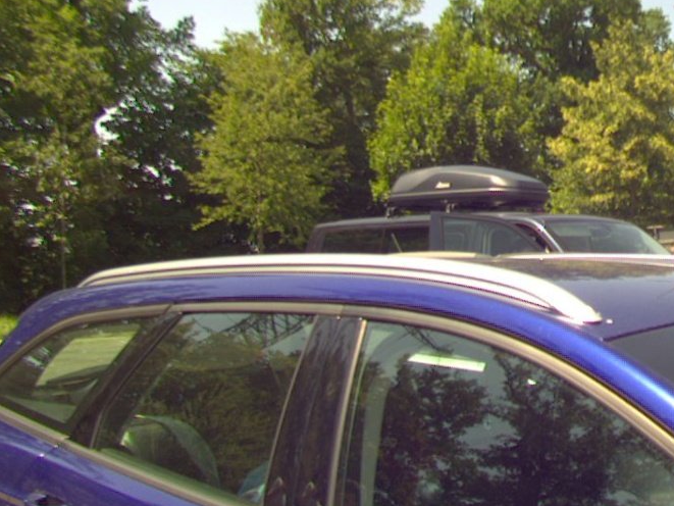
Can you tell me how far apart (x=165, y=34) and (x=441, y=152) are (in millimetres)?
16507

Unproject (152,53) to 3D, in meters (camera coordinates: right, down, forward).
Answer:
(-7.47, -8.30, 46.55)

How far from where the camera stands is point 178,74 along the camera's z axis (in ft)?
138

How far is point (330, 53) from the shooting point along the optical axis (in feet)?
158

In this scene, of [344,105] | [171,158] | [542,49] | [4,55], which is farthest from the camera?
[542,49]

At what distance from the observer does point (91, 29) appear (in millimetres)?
42221

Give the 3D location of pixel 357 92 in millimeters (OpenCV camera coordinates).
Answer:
(1104, -7050, 47076)

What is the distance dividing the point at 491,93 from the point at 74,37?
1360 cm

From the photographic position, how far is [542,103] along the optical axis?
6726 centimetres

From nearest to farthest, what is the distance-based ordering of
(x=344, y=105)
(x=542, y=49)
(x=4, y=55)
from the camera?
1. (x=4, y=55)
2. (x=344, y=105)
3. (x=542, y=49)

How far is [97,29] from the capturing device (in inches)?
1513

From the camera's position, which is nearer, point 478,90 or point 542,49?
point 478,90

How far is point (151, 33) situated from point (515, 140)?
18.4 m

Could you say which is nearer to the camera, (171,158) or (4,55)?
(4,55)

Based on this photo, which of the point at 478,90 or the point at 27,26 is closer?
the point at 27,26

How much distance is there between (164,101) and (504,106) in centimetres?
1347

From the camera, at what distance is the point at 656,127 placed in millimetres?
23496

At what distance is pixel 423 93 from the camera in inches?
1473

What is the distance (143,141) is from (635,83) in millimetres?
21724

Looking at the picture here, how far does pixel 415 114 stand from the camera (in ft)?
116

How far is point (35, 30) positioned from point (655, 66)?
1984 cm

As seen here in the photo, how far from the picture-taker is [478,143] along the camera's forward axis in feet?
113

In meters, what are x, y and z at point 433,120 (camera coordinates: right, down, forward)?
(3.39, -4.37, 34.90)
